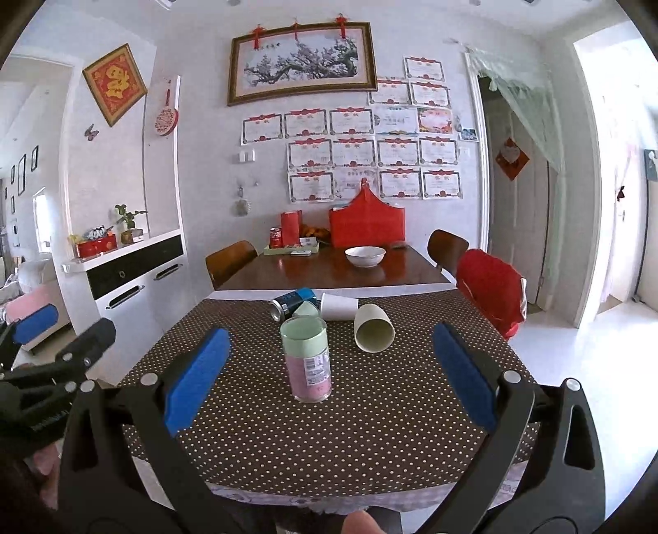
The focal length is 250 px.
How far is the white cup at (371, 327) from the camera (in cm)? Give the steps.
True size ≈ 8.3 cm
Edges: (354, 328), (393, 327)
Apparent size = √((393 - 354)² + (328 - 327)²) = 39 px
Distance from the camera = focal length × true size / apparent size = 250 × 8.3 / 39 = 53.2 cm
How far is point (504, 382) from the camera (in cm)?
6.0
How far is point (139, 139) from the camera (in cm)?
142.8
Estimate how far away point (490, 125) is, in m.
2.04
